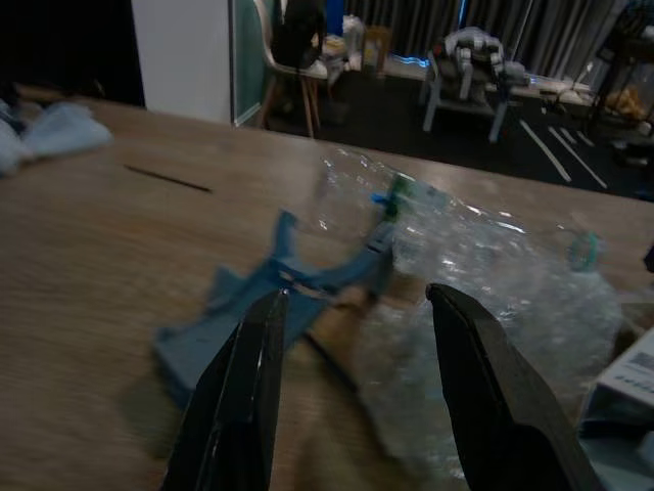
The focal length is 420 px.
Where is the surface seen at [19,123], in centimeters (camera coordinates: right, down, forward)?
(-28.8, -10.9, 39.1)

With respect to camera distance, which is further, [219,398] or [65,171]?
[65,171]

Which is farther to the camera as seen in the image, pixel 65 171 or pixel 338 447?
pixel 65 171

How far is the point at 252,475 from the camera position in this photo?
73 millimetres

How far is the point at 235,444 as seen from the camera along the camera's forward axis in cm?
6.7

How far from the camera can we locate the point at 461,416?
8.5 cm

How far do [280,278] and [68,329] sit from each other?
118 millimetres

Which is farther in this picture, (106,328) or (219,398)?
(106,328)

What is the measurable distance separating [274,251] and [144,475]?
0.12 meters

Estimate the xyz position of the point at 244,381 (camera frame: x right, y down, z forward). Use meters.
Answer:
(-0.015, 0.025, 0.074)

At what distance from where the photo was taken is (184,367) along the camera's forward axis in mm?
192

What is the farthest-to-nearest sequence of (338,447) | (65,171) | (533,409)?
(65,171), (338,447), (533,409)

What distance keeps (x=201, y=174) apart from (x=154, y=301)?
16.9 centimetres

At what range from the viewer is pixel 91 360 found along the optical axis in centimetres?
21.2

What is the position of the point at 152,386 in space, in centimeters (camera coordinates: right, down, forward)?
(-8.6, 7.1, 20.4)

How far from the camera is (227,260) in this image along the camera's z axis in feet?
0.96

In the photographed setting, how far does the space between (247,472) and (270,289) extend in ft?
0.53

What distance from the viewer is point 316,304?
21.9cm

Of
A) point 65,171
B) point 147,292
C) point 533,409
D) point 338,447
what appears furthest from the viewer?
point 65,171

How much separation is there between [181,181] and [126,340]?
18.6 centimetres

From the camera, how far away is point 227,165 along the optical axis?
0.41m

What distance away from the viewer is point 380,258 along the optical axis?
21.8cm

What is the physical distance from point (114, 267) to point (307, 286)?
139mm
